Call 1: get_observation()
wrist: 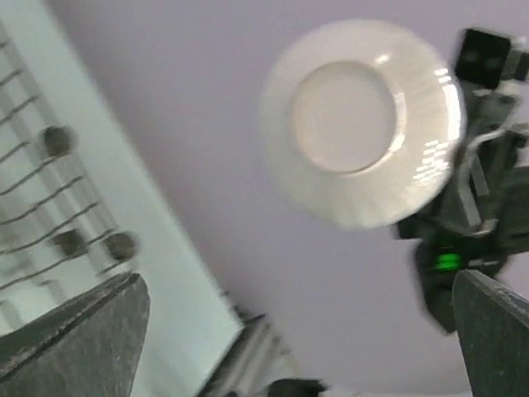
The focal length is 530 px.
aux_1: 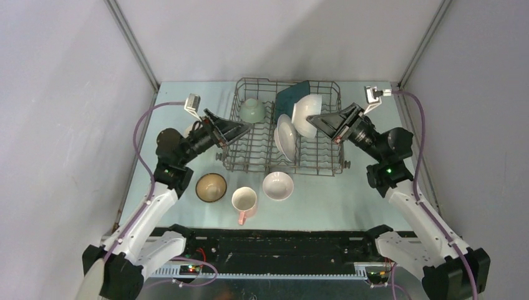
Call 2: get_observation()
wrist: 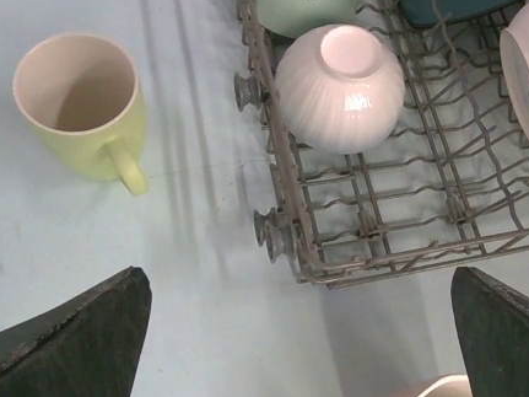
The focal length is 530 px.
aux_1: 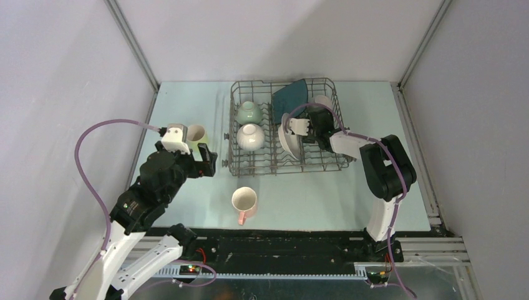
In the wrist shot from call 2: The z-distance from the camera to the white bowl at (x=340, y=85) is 0.427 m.
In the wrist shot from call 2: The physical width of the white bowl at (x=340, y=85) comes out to 0.107 m.
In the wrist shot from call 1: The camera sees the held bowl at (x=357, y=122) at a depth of 0.247 m.
